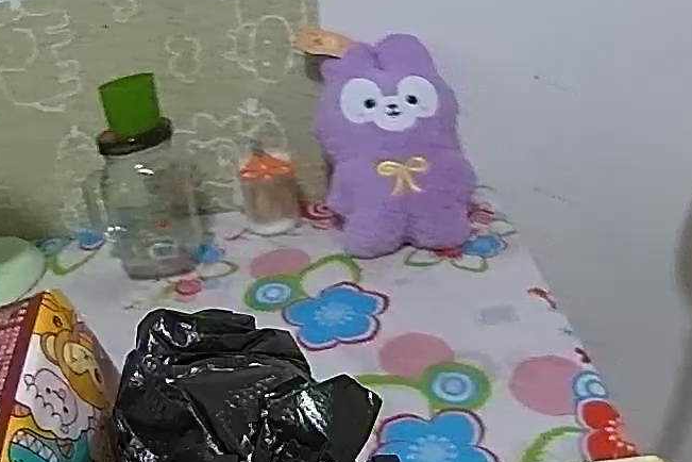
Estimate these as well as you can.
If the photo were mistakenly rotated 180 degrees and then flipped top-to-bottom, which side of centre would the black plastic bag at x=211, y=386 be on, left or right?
right

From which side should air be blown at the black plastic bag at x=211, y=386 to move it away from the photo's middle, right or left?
right

